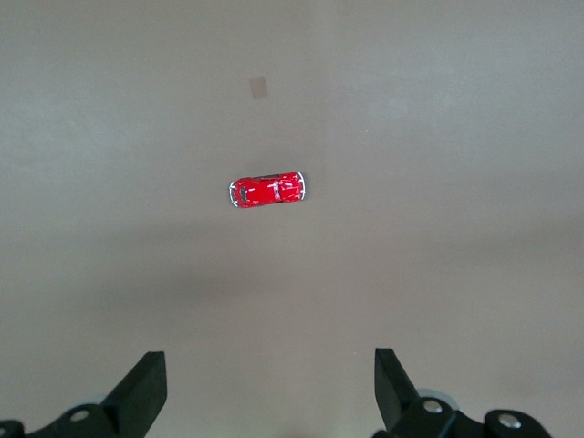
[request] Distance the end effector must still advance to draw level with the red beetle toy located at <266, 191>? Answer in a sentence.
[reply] That'd be 382 mm.
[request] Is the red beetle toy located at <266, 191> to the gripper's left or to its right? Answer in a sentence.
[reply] It's left for the red beetle toy located at <266, 191>.
